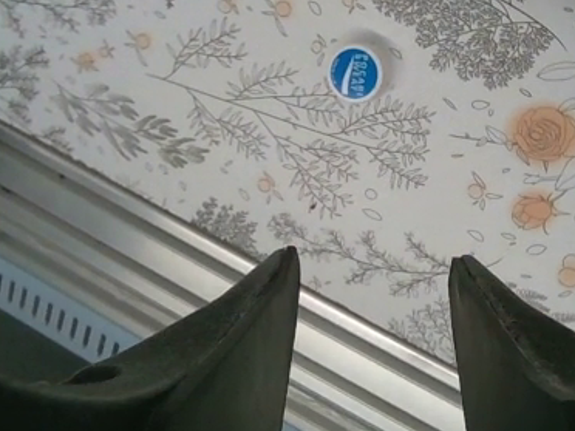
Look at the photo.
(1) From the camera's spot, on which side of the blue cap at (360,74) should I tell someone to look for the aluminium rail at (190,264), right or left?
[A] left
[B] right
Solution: A
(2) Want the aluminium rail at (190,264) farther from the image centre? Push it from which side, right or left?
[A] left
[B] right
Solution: B
